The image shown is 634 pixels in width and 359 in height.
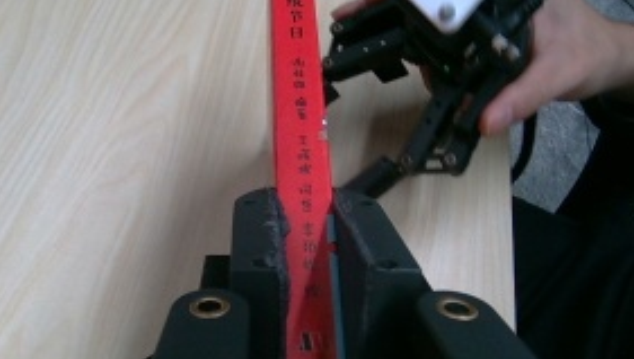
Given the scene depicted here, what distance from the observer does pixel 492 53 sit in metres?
0.244

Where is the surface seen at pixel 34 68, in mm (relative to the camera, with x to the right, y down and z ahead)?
(-194, -76, 318)

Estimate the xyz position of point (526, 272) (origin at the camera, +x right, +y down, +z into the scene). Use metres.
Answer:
(0.162, 0.073, 0.400)

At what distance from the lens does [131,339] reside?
239 millimetres

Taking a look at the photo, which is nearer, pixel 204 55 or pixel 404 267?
pixel 404 267

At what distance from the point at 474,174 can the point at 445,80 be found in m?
0.089

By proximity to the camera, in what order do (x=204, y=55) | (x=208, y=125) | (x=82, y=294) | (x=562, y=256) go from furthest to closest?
(x=562, y=256) > (x=204, y=55) > (x=208, y=125) > (x=82, y=294)

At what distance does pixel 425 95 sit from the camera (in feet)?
1.204

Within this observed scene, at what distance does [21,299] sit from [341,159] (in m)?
0.205

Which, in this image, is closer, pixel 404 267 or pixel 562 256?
pixel 404 267

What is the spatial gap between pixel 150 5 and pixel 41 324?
24.9cm

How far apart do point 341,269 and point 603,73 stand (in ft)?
0.825

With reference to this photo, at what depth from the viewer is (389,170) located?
0.268 meters

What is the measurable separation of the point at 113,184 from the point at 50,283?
0.224ft

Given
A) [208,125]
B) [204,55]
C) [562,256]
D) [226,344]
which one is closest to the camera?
[226,344]

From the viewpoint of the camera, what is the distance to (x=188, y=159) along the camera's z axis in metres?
0.302

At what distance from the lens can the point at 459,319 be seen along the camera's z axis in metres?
0.070

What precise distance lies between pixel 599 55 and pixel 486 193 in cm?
9.8

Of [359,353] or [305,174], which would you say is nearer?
[359,353]

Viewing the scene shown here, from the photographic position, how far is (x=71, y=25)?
1.128 feet

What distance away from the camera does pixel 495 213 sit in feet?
1.050

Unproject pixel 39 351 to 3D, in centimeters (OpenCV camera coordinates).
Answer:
(-13.8, 8.6, 22.7)

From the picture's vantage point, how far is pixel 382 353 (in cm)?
7.9
